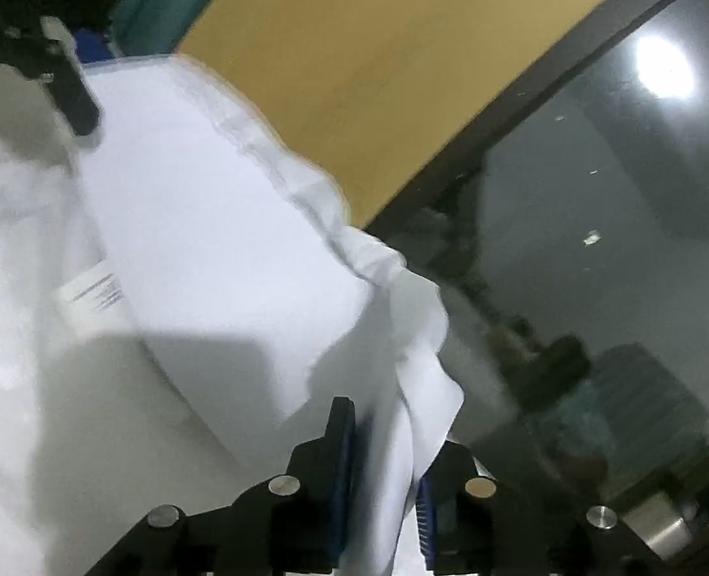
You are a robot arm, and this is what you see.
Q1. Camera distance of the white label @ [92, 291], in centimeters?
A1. 18.0 cm

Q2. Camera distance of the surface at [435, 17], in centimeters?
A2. 27.5 cm

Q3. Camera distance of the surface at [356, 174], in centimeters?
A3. 33.7 cm

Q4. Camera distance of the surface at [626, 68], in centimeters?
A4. 32.8 cm

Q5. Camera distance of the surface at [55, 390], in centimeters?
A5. 13.3 cm

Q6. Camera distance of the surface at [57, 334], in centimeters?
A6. 15.1 cm

